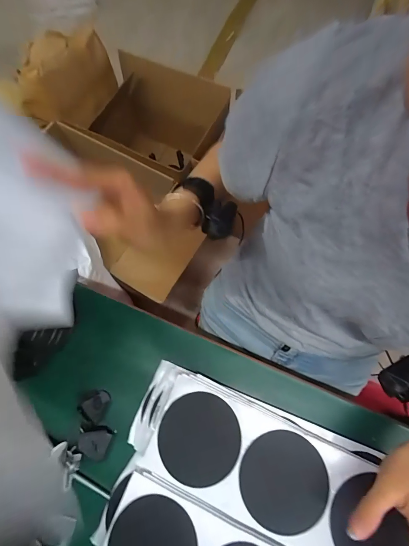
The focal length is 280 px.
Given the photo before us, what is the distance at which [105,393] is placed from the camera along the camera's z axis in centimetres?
37.0

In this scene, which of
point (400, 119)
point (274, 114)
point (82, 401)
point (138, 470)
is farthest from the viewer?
point (82, 401)

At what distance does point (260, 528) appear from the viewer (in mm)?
292

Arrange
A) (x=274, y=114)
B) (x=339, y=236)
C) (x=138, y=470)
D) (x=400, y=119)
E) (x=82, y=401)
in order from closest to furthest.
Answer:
(x=400, y=119) → (x=274, y=114) → (x=339, y=236) → (x=138, y=470) → (x=82, y=401)

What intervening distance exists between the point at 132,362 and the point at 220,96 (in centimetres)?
95.3

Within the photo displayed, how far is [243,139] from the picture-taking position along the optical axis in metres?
0.24

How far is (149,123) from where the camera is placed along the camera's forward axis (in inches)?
42.74

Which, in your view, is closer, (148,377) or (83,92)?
(148,377)

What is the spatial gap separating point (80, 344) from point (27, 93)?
964 mm

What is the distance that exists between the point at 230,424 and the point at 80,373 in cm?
20.6

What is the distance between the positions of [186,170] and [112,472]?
30.76 inches

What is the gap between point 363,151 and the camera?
0.19 metres

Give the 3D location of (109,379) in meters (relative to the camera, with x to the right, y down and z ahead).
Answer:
(-0.131, 0.146, 0.380)

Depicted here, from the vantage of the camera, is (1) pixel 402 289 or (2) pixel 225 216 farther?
(2) pixel 225 216

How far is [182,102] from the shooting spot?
99.2 cm

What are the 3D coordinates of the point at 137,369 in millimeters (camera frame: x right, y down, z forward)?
(-96, 139, 395)

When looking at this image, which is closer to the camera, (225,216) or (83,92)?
(225,216)

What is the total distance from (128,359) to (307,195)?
0.32 metres

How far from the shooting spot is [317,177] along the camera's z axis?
213 millimetres

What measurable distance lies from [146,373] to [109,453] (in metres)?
0.10

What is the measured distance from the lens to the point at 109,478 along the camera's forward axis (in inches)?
13.17

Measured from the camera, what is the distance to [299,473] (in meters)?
0.30

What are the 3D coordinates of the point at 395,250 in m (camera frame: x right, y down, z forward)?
(0.152, -0.018, 0.218)
